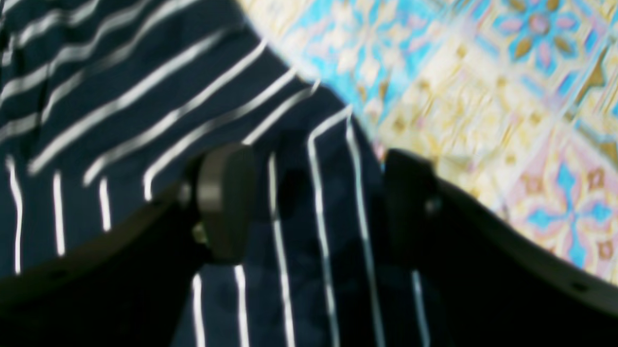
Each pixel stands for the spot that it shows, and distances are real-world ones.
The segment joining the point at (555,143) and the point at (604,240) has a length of 7.1 cm.
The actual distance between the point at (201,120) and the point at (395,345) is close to 18.0 cm.
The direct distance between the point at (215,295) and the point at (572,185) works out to 23.9 cm.
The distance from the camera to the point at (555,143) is 19.1 cm.
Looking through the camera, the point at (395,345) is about 17.1 cm away.
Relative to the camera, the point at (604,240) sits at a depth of 18.6 cm.
